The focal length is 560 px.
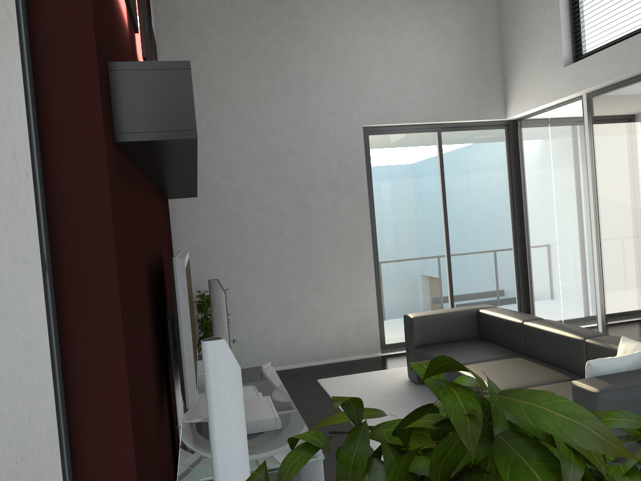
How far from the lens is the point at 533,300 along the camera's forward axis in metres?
6.91

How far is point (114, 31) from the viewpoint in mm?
2417

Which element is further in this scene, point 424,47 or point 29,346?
point 424,47

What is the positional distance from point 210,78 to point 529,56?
3.58m

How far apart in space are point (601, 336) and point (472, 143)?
11.7 feet

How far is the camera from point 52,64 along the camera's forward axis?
181cm

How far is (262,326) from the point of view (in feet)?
20.4

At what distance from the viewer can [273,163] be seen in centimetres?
623

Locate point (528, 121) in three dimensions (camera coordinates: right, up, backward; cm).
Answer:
(250, 143, -667)

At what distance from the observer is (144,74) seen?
210 centimetres

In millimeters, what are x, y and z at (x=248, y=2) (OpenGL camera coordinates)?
(-800, 2636, -6145)

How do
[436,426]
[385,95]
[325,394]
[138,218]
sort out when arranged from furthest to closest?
1. [385,95]
2. [325,394]
3. [138,218]
4. [436,426]

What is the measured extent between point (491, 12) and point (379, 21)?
1.45 meters

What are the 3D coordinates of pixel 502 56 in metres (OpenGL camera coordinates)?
(2.23, 2.25, -6.81)

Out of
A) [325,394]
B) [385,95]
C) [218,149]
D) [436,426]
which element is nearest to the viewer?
[436,426]

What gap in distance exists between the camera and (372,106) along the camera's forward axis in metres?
6.47

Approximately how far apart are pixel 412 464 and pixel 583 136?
20.1 feet

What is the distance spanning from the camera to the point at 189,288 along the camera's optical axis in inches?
131

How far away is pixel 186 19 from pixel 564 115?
423 cm

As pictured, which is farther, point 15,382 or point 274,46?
point 274,46

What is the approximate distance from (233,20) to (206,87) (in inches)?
31.7

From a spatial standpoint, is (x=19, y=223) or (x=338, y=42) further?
(x=338, y=42)

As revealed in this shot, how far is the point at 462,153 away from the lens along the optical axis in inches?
270
